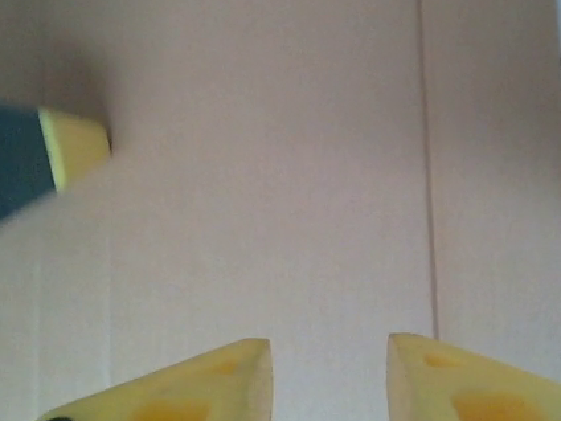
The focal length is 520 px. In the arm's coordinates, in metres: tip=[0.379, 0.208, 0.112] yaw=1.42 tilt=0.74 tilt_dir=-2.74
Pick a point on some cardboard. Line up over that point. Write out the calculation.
Cardboard: pixel (286, 197)
Spot straight below the gripper: (453, 304)
Offset right in the image ≈ -0.066 m
Offset up in the image ≈ 0.042 m
Image right, in the arm's axes = (cos(yaw), sin(yaw)) = (cos(1.42), sin(1.42)) = (0.150, 0.989)
Image up, in the arm's axes = (-sin(yaw), cos(yaw)) = (-0.989, 0.150)
Move = offset right * image right + offset up * image up = -0.066 * (0.150, 0.989) + 0.042 * (-0.989, 0.150) = (-0.051, -0.059) m
New position = tip + move = (0.379, 0.208) + (-0.051, -0.059) = (0.328, 0.149) m
Length of the move = sqrt((-0.051)^2 + (-0.059)^2) = 0.078 m
Lined up before the move (within 0.02 m)? 0.078 >= 0.02, so no
